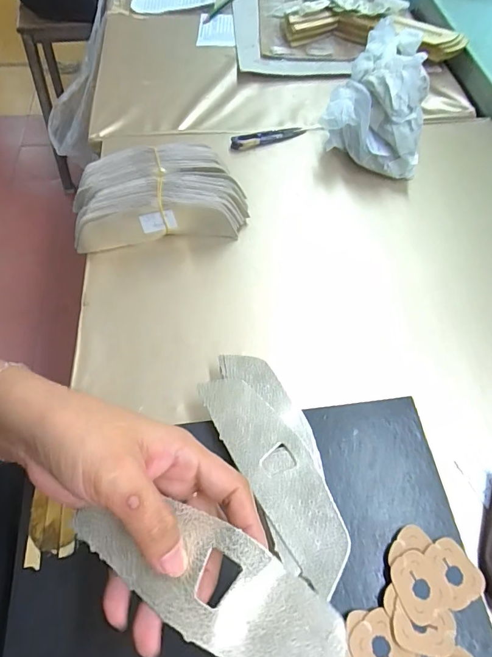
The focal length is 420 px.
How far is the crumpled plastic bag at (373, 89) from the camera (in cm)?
51.5
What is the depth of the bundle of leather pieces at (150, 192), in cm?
45.9
